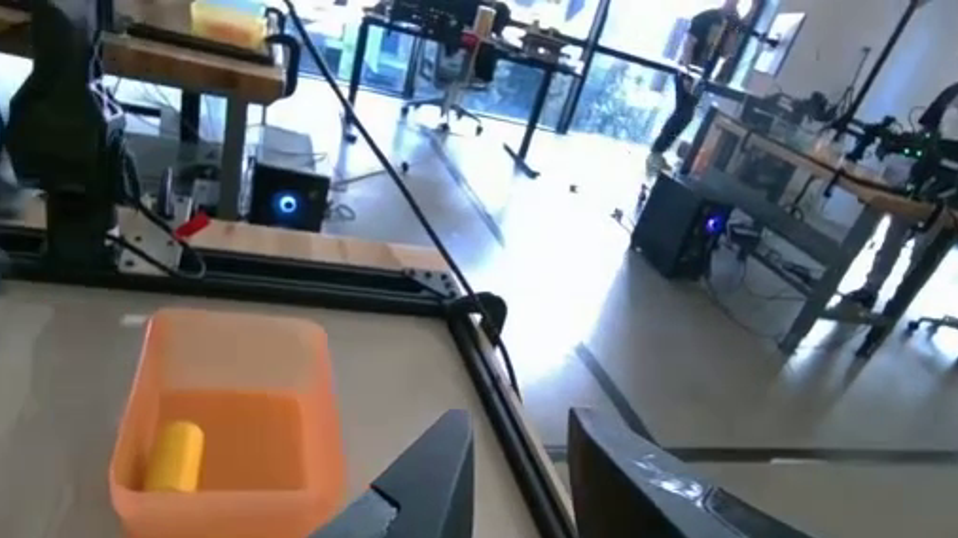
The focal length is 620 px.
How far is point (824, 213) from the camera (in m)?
3.11
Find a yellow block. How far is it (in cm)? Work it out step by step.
Location: (173, 455)
Edges: (152, 453), (202, 462)
Apparent size = √((202 - 152)² + (462 - 453)²) = 51 px
Physical size ≈ 3.2 cm
Depth = focal length · physical size / apparent size = 620 · 3.2 / 51 = 38.9 cm
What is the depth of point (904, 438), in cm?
255.0
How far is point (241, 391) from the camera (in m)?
0.49
